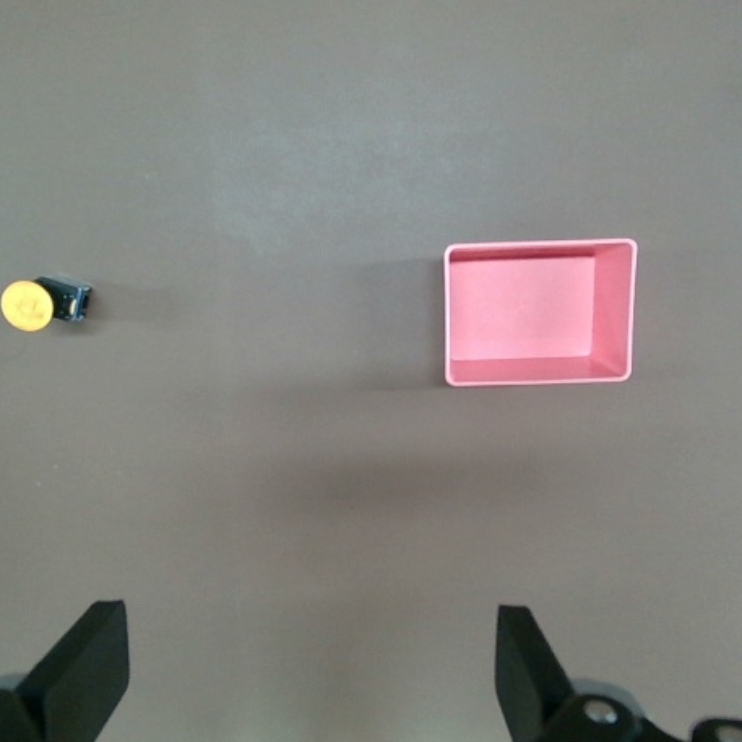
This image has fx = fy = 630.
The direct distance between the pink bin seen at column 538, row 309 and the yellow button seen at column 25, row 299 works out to four hundred seventeen millimetres.
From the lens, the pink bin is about five hundred forty-six millimetres away.
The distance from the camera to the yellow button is four hundred seventy-nine millimetres.
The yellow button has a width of thirty-eight millimetres.
